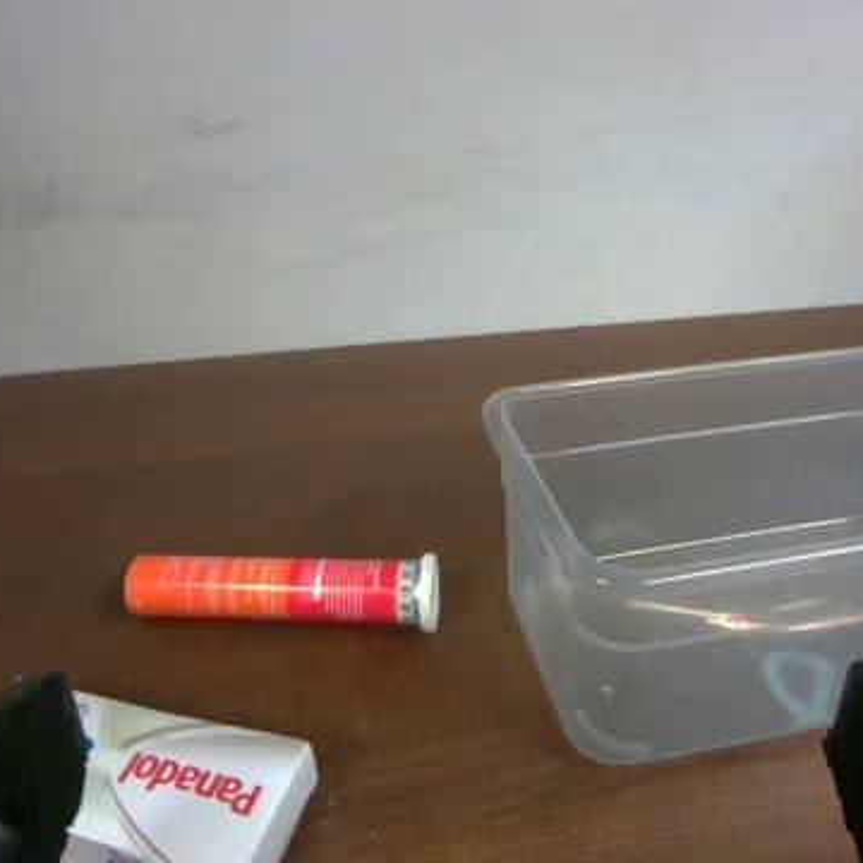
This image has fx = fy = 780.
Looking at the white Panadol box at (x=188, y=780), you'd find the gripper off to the right in this shot.
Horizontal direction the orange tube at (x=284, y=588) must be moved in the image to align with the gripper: right.
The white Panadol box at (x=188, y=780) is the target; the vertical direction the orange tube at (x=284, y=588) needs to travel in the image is down.
